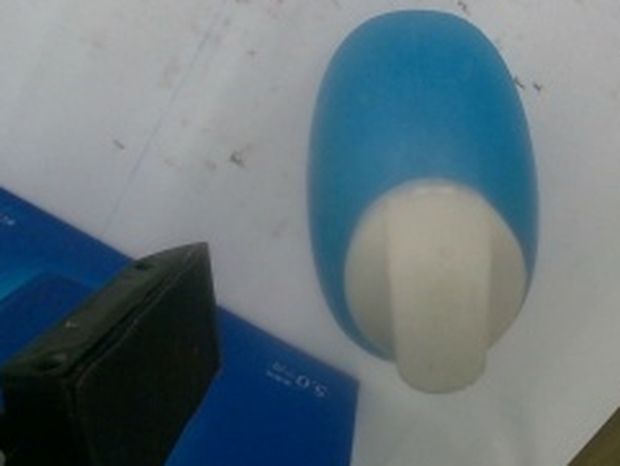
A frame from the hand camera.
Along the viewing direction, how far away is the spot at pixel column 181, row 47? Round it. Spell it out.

twenty-eight centimetres

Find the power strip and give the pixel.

power strip not visible

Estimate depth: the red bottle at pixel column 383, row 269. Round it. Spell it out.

no red bottle in this image

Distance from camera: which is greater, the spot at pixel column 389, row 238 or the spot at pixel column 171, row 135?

the spot at pixel column 171, row 135

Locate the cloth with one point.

cloth not visible

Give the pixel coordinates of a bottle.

column 423, row 166

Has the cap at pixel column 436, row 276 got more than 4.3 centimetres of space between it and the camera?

yes

